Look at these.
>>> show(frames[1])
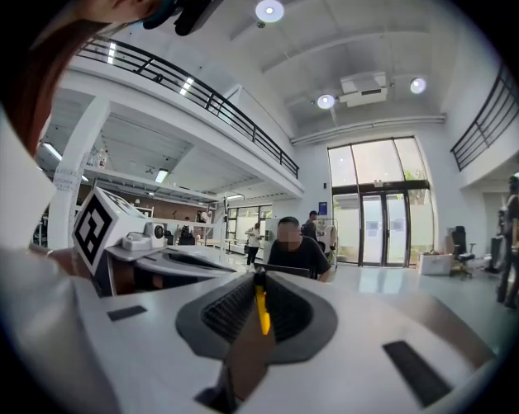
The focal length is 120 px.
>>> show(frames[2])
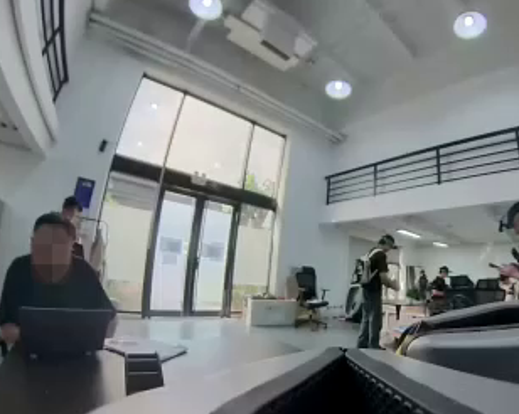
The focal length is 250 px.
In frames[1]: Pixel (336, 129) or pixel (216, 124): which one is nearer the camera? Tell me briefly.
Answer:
Pixel (216, 124), by the look of it.
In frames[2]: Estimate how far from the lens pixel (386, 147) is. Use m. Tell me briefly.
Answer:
Looks like 4.92 m.
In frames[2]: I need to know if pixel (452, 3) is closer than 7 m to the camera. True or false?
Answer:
true
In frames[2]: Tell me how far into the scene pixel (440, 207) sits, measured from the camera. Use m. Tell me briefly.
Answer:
3.60 m or so.
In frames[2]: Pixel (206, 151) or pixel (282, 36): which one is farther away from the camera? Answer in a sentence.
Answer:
Pixel (206, 151) is further.
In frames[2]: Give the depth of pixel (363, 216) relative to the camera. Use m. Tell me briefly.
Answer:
Estimated at 5.06 m.
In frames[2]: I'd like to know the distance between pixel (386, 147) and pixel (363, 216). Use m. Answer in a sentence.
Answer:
They're about 1.61 m apart.
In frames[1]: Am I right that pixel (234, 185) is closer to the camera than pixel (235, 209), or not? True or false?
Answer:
true
